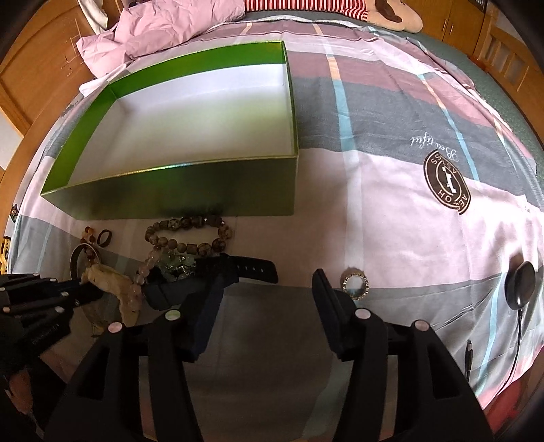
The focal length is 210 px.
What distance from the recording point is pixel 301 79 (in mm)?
257

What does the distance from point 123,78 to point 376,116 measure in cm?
36.7

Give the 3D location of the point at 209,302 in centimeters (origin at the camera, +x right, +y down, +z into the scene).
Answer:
(-2.7, 3.7, 8.8)

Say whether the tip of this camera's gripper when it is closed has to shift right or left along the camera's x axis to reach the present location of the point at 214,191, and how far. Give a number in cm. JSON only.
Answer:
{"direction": "left", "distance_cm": 3.8}

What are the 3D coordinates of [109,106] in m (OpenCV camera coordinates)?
(-0.253, -0.183, 0.222)

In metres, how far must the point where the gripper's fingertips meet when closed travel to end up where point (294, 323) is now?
0.044

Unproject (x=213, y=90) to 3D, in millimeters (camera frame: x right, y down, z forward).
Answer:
(-80, -190, 253)

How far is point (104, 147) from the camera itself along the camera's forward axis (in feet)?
0.760

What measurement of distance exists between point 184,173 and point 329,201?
0.120m

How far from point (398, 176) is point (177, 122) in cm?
27.3

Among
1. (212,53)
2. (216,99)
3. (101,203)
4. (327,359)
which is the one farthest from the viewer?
(216,99)

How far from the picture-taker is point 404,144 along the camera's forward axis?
0.654 feet

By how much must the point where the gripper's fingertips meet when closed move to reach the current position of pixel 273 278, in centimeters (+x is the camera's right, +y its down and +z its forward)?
(0.2, 0.3, 1.3)

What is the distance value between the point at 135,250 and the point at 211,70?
0.244m

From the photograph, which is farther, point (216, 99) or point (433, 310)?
point (216, 99)

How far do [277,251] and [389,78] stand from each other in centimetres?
36.0

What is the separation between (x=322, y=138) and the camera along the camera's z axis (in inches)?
8.08

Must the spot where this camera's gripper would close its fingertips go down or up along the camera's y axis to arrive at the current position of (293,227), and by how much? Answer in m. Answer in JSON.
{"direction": "up", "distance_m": 0.031}

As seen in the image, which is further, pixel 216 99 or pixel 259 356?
pixel 216 99

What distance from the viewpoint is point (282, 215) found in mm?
174

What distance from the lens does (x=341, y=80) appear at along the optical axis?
10.02 inches

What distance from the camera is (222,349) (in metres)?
0.135

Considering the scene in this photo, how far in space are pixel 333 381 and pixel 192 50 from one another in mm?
644

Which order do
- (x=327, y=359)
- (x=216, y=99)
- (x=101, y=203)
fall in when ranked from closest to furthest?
(x=327, y=359), (x=101, y=203), (x=216, y=99)

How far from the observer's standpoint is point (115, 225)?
0.184m

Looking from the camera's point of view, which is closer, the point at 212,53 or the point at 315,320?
the point at 315,320

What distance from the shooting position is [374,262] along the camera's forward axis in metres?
0.153
